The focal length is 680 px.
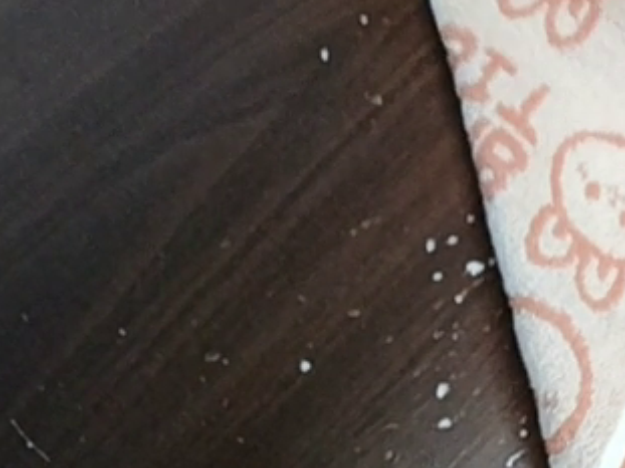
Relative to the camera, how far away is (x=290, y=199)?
217 mm

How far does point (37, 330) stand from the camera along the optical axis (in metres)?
0.203

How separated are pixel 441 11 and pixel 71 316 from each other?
16.4cm

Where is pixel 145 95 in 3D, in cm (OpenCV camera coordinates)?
(-5.8, -5.0, 23.1)

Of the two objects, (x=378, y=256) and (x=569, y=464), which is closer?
(x=569, y=464)

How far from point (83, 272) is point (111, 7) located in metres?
0.106

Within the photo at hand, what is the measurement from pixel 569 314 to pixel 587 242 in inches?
0.95

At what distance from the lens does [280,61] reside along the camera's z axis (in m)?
0.235

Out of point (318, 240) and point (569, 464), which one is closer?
point (569, 464)

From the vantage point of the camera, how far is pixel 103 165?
22.1 cm

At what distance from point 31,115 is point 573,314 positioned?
0.644 feet

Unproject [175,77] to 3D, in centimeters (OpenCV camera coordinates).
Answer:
(-4.8, -5.6, 23.3)

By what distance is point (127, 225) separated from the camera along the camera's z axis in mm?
214

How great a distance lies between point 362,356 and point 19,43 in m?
0.175

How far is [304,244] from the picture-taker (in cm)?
21.2

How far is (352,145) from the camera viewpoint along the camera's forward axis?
0.733 ft

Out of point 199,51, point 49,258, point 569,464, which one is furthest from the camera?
point 199,51

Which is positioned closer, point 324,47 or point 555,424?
point 555,424

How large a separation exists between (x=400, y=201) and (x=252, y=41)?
0.263 feet

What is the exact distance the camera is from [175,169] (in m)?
0.221

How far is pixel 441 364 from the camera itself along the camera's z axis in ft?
0.654

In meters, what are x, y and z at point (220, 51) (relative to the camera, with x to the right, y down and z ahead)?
(-0.033, -0.066, 0.236)

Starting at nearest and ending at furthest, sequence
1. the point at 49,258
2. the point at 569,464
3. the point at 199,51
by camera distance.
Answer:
the point at 569,464 < the point at 49,258 < the point at 199,51
